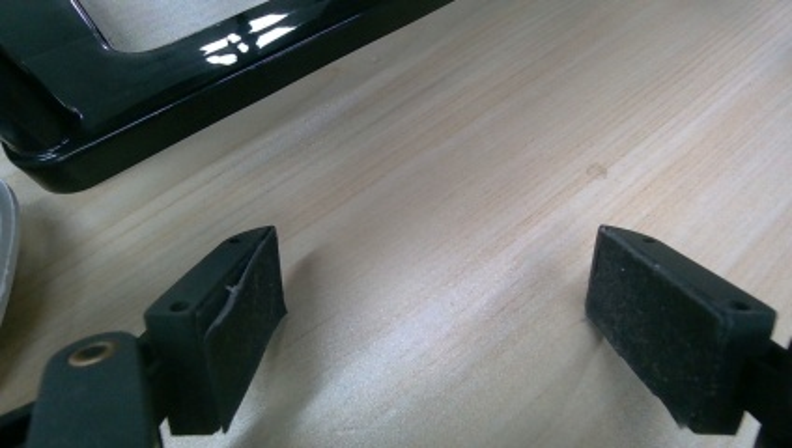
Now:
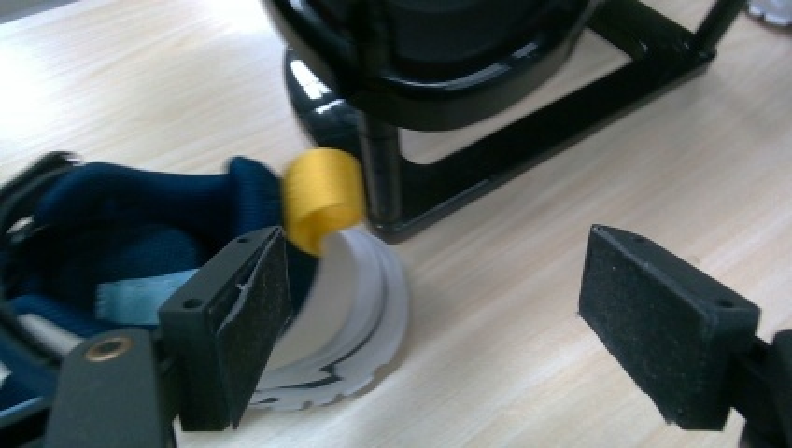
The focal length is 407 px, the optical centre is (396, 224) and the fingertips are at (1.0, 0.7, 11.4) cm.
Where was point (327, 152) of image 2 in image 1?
out of view
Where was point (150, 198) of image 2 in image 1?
out of view
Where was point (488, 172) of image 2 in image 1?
[251, 62]
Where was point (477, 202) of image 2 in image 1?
[244, 111]
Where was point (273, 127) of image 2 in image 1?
out of view
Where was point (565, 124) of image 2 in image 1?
out of view
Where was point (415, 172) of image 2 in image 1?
[126, 64]
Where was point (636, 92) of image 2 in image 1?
out of view
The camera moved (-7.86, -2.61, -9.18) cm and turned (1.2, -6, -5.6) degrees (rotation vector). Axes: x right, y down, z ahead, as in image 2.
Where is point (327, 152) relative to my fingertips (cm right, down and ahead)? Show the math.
Same point in image 1: out of view, so can't triangulate
Depth ~ 12.1 cm
Right of the camera = (x - centre x) * depth / focal length = (327 - 396) * 12.1 / 407 = -2.1 cm
Down from the camera = (y - centre y) * depth / focal length = (152 - 224) * 12.1 / 407 = -2.1 cm
From the fingertips = (right, down, depth) - fingertips = (-2.1, -2.1, 12.1) - (1.0, 0.7, 11.4) = (-3.1, -2.8, 0.7) cm
Between the fingers? no
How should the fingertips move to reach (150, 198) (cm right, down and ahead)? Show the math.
Same point in image 1: out of view, so can't triangulate
Depth ~ 14.2 cm
Right of the camera = (x - centre x) * depth / focal length = (150 - 396) * 14.2 / 407 = -8.6 cm
Down from the camera = (y - centre y) * depth / focal length = (198 - 224) * 14.2 / 407 = -0.9 cm
From the fingertips = (right, down, depth) - fingertips = (-8.6, -0.9, 14.2) - (1.0, 0.7, 11.4) = (-9.6, -1.6, 2.8) cm
Between the fingers? no
